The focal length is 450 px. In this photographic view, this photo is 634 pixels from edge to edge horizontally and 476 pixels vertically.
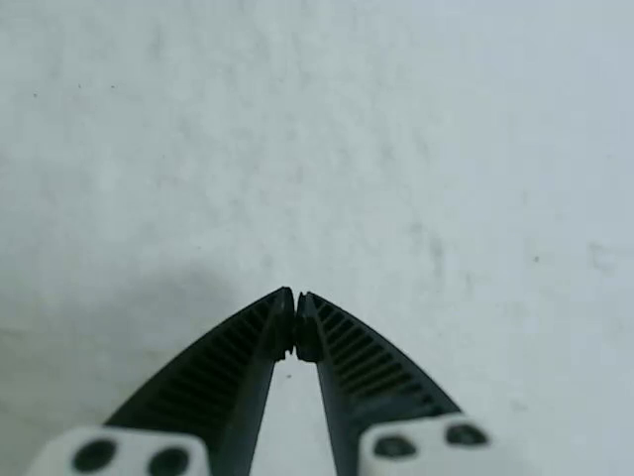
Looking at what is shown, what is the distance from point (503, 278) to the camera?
0.204 m

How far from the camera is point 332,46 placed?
199 mm

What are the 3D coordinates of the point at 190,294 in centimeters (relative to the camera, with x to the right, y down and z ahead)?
(-5.0, 2.0, 16.1)

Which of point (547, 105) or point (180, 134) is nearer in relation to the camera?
point (180, 134)

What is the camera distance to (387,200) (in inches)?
7.61

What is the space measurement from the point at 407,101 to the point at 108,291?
0.147 metres

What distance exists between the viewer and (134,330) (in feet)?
0.501

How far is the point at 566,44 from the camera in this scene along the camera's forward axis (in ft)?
0.793

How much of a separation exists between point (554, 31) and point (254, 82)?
0.169 m

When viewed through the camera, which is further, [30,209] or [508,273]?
[508,273]

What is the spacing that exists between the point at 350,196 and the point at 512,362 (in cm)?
10.2

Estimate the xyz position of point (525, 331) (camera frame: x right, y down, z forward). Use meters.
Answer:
(0.088, 0.042, 0.203)

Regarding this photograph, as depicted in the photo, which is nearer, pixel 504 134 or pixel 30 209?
pixel 30 209

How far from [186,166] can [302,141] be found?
0.157 ft

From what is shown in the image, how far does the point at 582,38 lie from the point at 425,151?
0.417ft

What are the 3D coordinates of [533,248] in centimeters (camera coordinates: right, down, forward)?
(9.6, 0.5, 21.2)

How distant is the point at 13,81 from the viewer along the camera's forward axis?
0.158m

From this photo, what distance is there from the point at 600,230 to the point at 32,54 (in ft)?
0.855

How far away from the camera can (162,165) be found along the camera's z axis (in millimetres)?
167

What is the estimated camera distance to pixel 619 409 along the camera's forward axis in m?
0.212

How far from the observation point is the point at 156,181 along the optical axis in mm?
165
